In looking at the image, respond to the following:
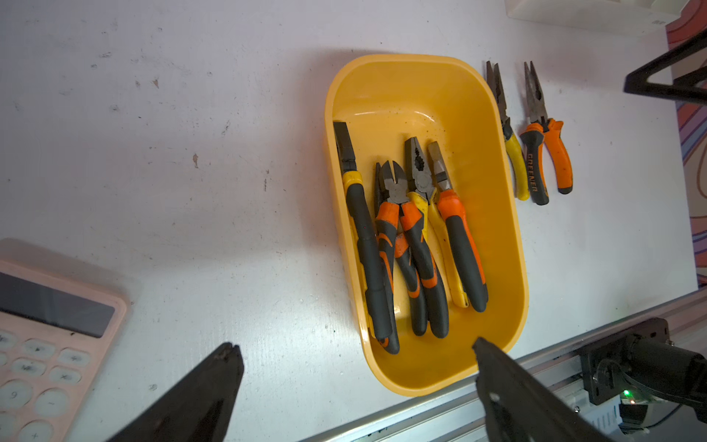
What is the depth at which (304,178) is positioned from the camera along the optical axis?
0.750 ft

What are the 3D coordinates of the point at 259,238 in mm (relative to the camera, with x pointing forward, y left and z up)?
(214, 81, -17)

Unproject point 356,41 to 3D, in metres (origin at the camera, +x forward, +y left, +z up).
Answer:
(0.253, -0.003, 0.169)

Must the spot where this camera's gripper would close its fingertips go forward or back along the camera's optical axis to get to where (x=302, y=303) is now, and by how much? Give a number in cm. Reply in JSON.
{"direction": "forward", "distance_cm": 12.7}

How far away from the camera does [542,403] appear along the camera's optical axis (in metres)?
0.063

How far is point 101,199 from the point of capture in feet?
0.594

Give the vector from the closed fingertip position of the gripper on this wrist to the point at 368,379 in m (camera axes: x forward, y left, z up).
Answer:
(0.144, -0.014, -0.097)

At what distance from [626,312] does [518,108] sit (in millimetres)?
333

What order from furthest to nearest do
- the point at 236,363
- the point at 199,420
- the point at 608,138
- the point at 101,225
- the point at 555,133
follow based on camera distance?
1. the point at 608,138
2. the point at 555,133
3. the point at 101,225
4. the point at 236,363
5. the point at 199,420

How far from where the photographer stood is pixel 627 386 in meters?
0.341

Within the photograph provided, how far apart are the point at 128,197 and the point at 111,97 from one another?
72 mm

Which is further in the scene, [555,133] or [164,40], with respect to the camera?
[555,133]

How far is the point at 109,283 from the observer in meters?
0.180

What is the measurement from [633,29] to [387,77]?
18.82 inches

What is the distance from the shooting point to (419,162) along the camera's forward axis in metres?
0.256

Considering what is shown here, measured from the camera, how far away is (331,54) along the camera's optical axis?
0.243 m

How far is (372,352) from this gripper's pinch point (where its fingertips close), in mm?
96

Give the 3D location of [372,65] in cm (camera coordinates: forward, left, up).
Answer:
(18.6, -1.4, 10.7)

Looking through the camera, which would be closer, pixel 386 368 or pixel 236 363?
pixel 236 363

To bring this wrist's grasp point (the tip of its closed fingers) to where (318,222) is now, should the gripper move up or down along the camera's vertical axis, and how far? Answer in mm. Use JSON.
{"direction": "up", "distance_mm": 46}

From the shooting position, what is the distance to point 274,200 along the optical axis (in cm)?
21.9

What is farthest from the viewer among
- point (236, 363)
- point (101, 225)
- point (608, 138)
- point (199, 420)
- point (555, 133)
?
point (608, 138)

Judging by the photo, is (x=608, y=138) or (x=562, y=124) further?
(x=608, y=138)

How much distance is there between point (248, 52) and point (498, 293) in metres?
0.317

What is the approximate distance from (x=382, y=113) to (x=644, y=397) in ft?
1.735

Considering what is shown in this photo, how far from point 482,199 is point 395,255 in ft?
0.345

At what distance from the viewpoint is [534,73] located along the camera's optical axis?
1.040ft
